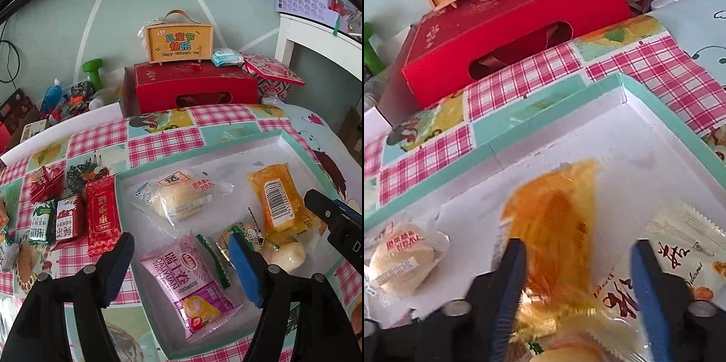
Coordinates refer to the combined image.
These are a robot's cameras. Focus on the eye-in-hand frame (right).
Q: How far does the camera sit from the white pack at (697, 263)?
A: 0.147 metres
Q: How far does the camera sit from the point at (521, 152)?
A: 0.267 metres
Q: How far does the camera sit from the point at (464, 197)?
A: 0.271 metres
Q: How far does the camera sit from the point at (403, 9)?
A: 0.564 metres
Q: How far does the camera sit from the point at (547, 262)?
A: 0.150 metres
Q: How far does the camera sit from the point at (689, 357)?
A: 0.063 metres
